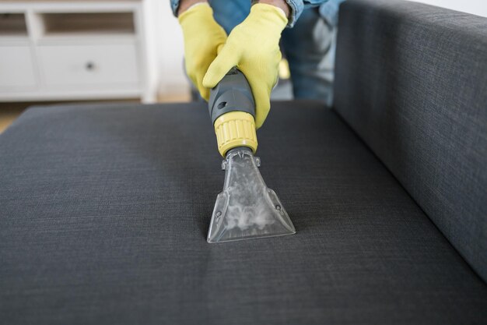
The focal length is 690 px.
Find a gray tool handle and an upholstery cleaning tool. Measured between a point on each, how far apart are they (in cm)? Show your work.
Gray tool handle: pixel (231, 95), depth: about 94.5 cm
Upholstery cleaning tool: pixel (241, 169), depth: about 91.7 cm
Offset across the image: about 10.2 cm
Depth offset = 94.5 - 91.7 = 2.8 cm
Distance = sqrt(offset across the image^2 + depth offset^2) = sqrt(10.2^2 + 2.8^2) = 10.6 cm
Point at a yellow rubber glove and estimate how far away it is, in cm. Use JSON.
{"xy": [253, 54], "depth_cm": 100.4}
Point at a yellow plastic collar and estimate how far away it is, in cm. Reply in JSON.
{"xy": [235, 131], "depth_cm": 91.5}
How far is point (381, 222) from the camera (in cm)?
92.3
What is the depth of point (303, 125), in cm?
122.4
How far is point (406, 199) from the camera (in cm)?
98.3
